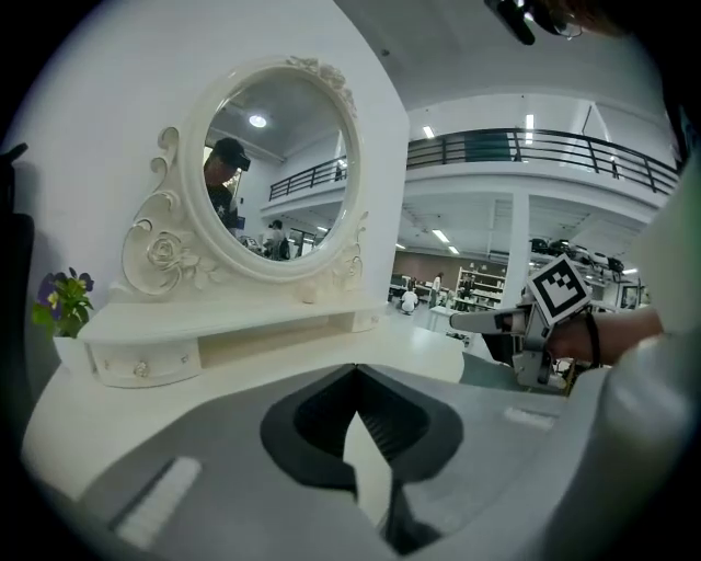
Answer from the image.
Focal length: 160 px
Operator: How much greater is the camera distance to the surface at (x=353, y=274) than to the surface at (x=217, y=228)? In mm, please. Return JSON.
Robot: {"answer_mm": 331}
Operator: i need the depth for the surface at (x=266, y=290)
In mm, please. Return JSON.
Robot: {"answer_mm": 363}
Operator: From the camera's point of view, which is nearer: the surface at (x=440, y=205) or the surface at (x=271, y=365)? Return JSON.
Robot: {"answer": "surface at (x=271, y=365)"}
